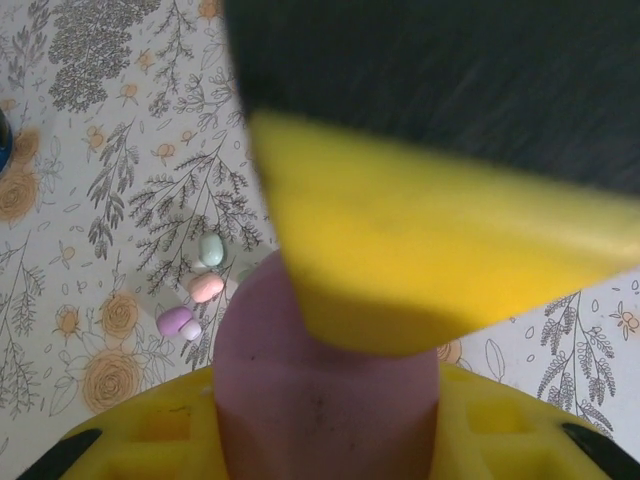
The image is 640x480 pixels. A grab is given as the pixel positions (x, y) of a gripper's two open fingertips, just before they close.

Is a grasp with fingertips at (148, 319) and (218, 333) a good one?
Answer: Yes

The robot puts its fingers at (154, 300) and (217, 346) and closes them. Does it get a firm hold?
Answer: Yes

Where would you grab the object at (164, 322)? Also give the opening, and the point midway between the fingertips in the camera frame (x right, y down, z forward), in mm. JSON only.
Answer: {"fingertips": [[149, 328], [217, 320]], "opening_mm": 45, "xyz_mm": [-87, 52, 241]}

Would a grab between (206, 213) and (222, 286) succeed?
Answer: No

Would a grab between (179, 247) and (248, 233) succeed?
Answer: Yes

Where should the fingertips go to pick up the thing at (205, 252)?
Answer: [[188, 255], [240, 248]]

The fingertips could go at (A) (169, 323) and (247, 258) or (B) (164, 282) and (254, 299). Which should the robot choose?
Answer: B

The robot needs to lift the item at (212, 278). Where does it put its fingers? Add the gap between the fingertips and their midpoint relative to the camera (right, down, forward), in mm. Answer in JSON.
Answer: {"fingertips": [[175, 289], [244, 287]], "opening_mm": 46, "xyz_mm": [-72, 30, 245]}

